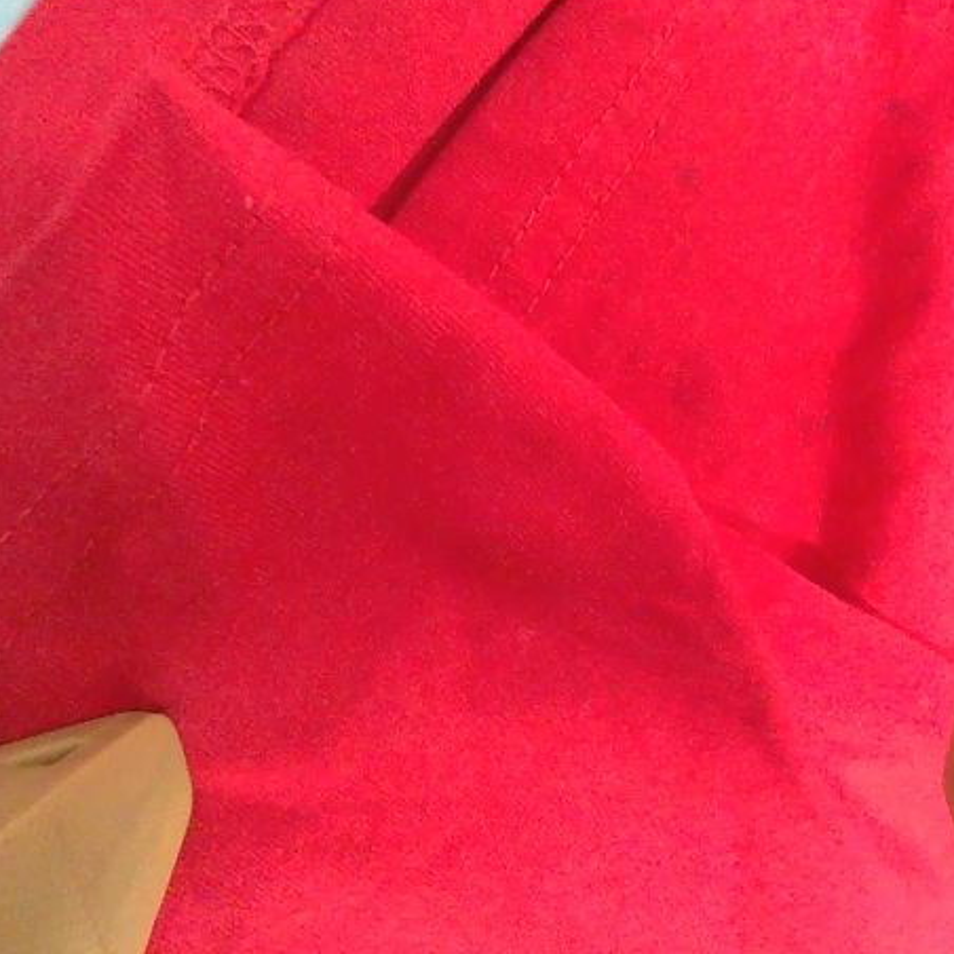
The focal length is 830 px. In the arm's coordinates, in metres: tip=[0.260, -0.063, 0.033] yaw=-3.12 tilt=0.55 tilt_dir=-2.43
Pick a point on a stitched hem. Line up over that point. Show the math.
Stitched hem: pixel (262, 15)
Where the gripper would land: (502, 689)
Offset right in the picture ~ -0.027 m
Offset up in the picture ~ 0.080 m
Picture right, in the arm's axes = (cos(yaw), sin(yaw)) = (cos(-3.12), sin(-3.12)) = (-1.000, -0.022)
Picture up, in the arm's axes = (-sin(yaw), cos(yaw)) = (0.022, -1.000)
Move = offset right * picture right + offset up * picture up = -0.027 * (-1.000, -0.022) + 0.080 * (0.022, -1.000) = (0.029, -0.079) m
Goal = tip + move = (0.260, -0.063) + (0.029, -0.079) = (0.289, -0.142) m
Distance to move = sqrt(0.029**2 + (-0.079)**2) = 0.084 m
Lined up before the move (within 0.02 m)? 0.084 >= 0.02, so no
